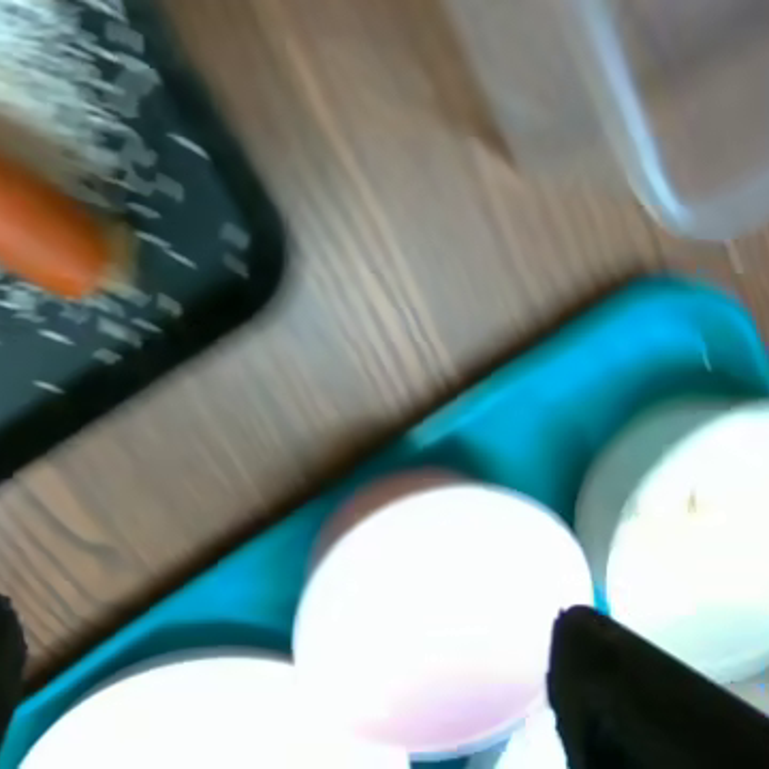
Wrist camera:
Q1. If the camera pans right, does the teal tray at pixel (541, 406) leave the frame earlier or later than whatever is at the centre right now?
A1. later

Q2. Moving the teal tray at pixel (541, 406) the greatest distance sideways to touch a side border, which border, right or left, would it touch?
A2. left

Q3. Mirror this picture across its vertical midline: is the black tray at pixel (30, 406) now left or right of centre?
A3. right

